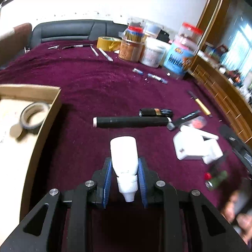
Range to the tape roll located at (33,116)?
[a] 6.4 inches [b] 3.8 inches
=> a
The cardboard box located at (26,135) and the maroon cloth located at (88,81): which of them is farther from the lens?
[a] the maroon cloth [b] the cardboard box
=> a
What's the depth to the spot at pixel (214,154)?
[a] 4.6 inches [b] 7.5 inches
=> b
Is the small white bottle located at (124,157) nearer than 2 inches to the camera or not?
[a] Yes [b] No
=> b
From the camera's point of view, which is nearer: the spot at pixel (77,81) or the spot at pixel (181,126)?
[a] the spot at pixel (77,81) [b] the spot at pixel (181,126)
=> b
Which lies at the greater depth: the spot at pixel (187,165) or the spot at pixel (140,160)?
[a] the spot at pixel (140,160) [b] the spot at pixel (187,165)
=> b
